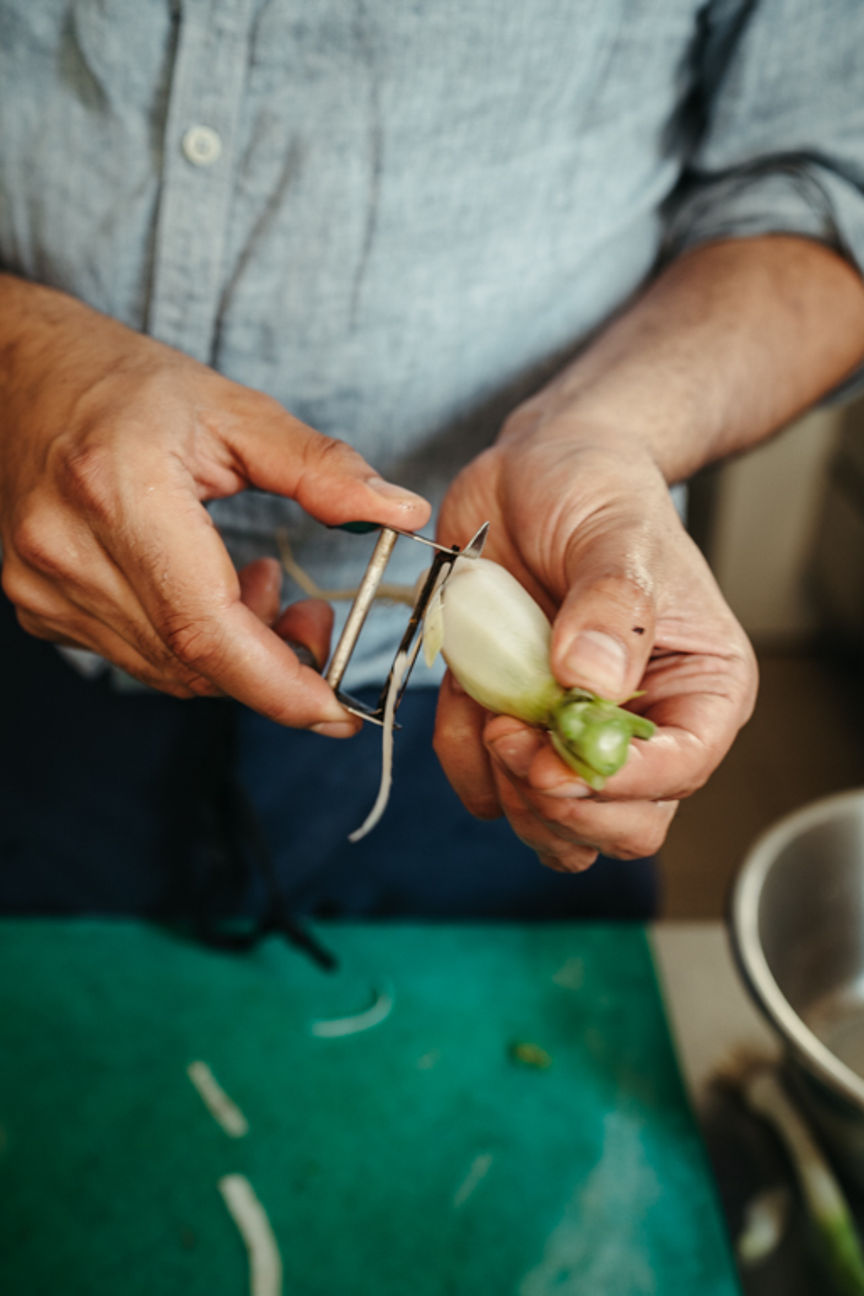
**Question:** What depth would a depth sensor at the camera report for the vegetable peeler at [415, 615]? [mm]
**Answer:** 413

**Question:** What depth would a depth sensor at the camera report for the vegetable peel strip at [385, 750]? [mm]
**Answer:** 428

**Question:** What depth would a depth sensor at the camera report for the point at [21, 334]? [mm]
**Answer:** 460

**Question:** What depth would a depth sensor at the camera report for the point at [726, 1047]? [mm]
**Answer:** 603

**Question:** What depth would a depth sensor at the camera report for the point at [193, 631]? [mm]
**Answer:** 416

